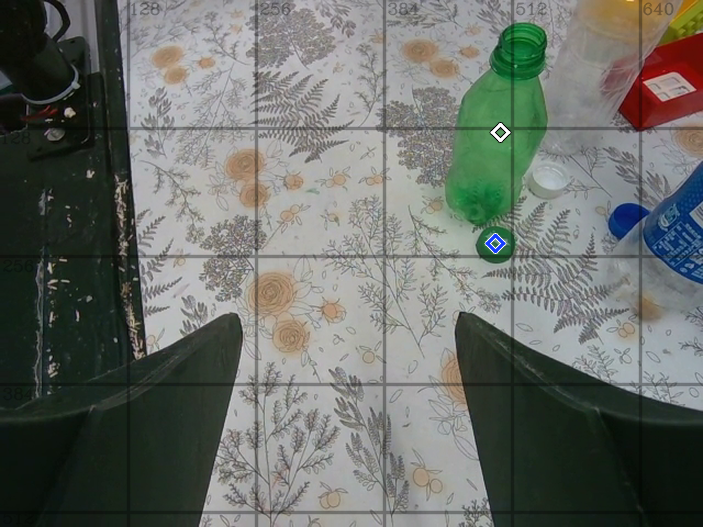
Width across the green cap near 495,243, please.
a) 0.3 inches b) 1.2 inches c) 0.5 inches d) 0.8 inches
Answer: b) 1.2 inches
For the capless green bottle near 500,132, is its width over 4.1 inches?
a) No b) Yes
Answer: a) No
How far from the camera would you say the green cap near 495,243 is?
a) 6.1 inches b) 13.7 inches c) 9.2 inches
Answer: b) 13.7 inches
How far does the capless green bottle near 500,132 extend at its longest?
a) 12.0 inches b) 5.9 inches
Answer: b) 5.9 inches
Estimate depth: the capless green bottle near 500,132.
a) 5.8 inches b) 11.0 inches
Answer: b) 11.0 inches
